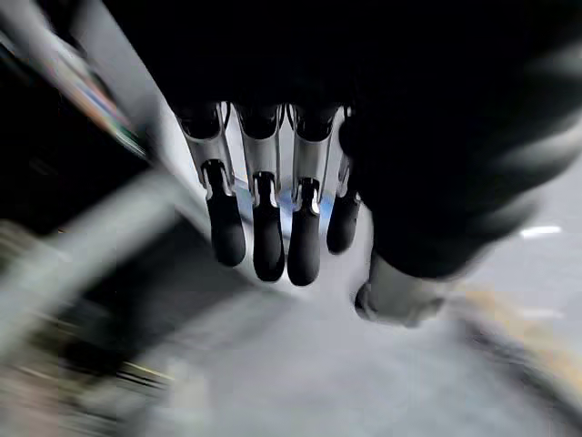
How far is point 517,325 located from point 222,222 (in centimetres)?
65.9

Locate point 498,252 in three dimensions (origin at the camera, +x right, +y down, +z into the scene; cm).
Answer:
(47.6, 4.2, 66.9)

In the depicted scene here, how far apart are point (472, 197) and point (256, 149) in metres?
0.086

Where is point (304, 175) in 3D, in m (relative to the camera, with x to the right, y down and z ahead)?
(0.003, -0.027, 0.130)

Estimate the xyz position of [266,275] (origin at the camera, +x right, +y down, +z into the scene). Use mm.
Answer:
(-16, 21, 148)

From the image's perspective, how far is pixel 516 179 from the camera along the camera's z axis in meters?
0.087

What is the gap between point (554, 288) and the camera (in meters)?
0.570

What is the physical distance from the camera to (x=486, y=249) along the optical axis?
13.1cm

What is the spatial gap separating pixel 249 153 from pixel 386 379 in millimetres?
589

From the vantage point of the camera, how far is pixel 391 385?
0.563 meters

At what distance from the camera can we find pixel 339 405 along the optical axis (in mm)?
567

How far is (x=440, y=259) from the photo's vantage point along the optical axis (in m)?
0.134

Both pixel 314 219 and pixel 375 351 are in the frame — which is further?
pixel 375 351

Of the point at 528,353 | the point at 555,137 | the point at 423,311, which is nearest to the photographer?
the point at 555,137

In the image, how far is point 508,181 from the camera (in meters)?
0.088

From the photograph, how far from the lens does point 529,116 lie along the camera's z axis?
2.81 inches

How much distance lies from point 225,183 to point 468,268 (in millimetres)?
132

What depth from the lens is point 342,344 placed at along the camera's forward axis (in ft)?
2.133

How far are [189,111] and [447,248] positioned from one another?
0.384ft

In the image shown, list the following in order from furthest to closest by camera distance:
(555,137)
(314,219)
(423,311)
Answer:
(423,311), (314,219), (555,137)

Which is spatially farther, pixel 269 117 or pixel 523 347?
pixel 523 347

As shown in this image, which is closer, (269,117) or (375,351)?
(269,117)

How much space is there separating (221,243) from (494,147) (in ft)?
0.358
